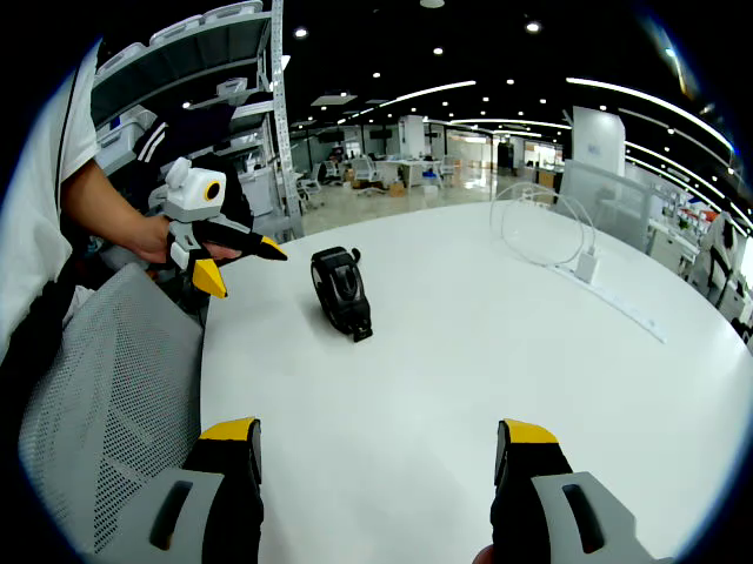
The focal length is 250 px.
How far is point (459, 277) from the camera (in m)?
0.371
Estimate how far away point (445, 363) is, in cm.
23.4
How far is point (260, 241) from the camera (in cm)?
30.5
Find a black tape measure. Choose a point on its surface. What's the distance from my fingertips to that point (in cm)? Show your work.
Where the fingertips would meet: at (387, 412), depth: about 12.5 cm
Black tape measure: at (338, 284), depth: about 26.7 cm
Ahead = object depth - fingertip depth = 26.7 - 12.5 = 14.2 cm
Right of the fingertips: about -5.0 cm
Down from the fingertips: about -7.7 cm
Total distance = sqrt(ahead^2 + right^2 + down^2) = sqrt(14.2^2 + (-5.0)^2 + (-7.7)^2) = 16.9 cm
